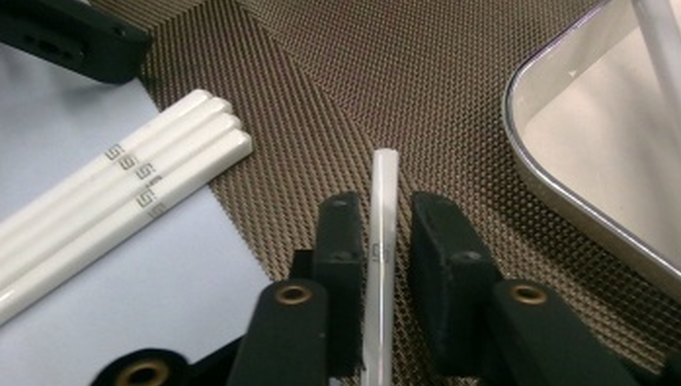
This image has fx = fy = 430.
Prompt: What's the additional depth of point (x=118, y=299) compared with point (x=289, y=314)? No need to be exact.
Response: Point (x=118, y=299) is farther by 2 inches.

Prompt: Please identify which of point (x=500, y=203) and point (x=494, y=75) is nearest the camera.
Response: Point (x=500, y=203) is nearer.

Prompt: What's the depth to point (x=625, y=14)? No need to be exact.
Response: Roughly 5 inches from the viewpoint.

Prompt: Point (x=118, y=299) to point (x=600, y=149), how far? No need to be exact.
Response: Roughly 6 inches in a straight line.

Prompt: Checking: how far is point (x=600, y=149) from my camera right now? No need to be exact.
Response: About 5 inches from the camera.

